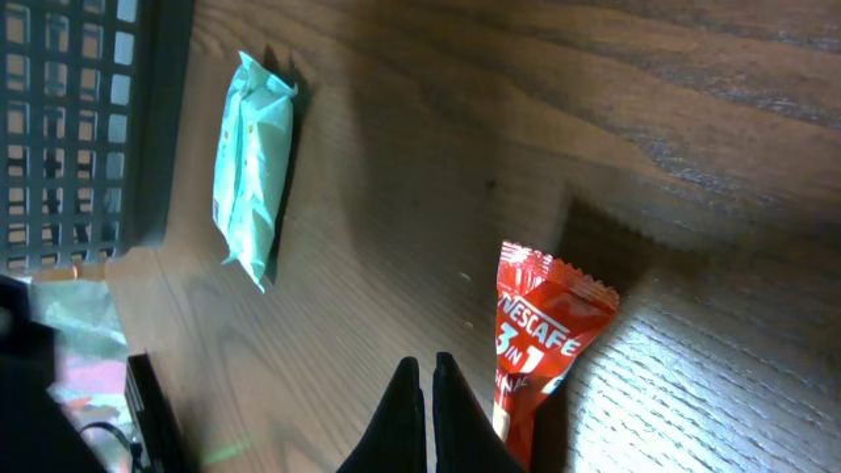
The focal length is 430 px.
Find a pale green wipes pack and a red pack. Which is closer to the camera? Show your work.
Pale green wipes pack: at (255, 135), depth ≈ 23.2 cm
Red pack: at (556, 306), depth ≈ 11.2 cm
Comparison: 11.2 < 23.2
Closer: red pack
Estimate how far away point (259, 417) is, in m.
0.29
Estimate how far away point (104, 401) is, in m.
0.91
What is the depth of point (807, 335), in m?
0.09
